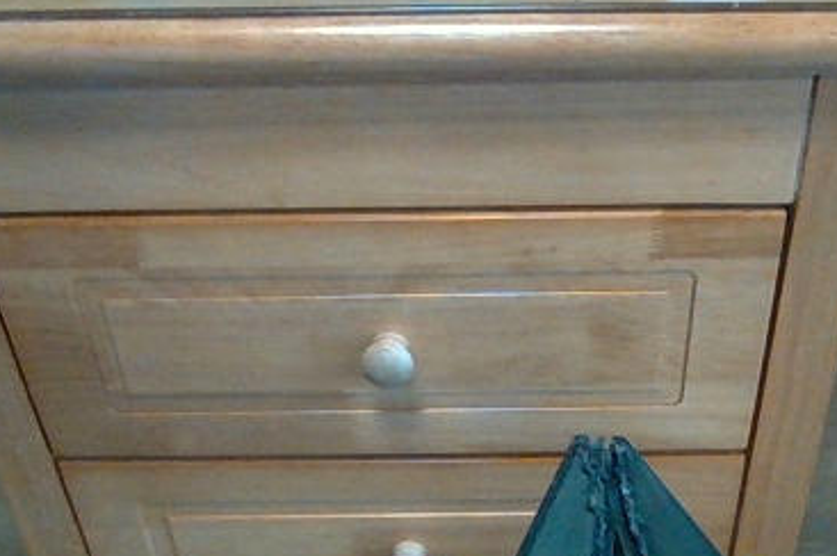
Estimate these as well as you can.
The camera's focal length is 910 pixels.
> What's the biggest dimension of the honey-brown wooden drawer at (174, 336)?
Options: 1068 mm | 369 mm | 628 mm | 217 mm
369 mm
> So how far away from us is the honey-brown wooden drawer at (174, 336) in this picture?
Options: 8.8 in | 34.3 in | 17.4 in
17.4 in
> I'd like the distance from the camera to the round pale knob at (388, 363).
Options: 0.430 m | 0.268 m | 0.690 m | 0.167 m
0.430 m
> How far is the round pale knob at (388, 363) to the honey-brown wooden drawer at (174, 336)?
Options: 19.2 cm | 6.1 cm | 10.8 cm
10.8 cm
